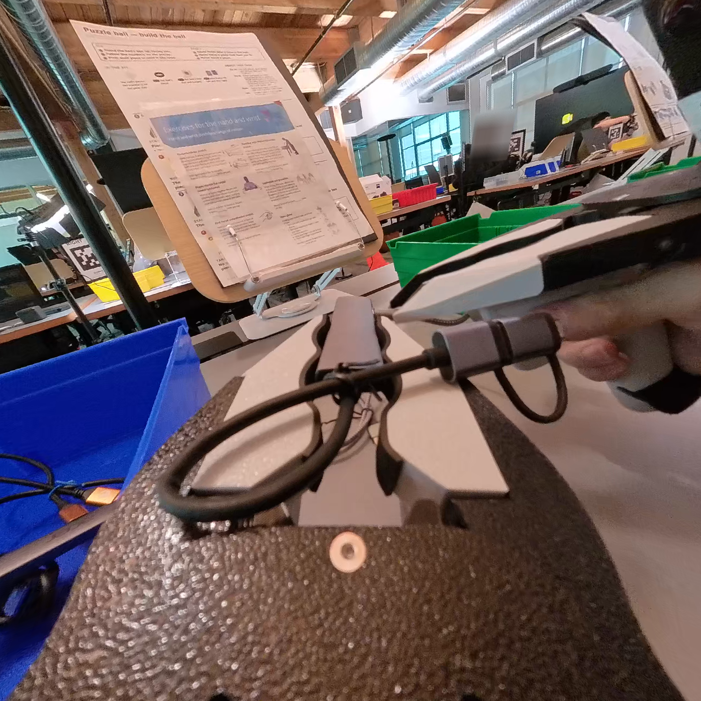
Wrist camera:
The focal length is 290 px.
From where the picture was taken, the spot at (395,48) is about 4.073 meters away.
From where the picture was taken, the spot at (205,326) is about 2.192 meters away.
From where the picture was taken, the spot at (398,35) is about 3.857 meters away.
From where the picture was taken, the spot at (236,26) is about 4.263 meters away.
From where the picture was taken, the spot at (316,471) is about 0.067 meters away.
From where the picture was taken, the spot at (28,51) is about 3.084 meters away.
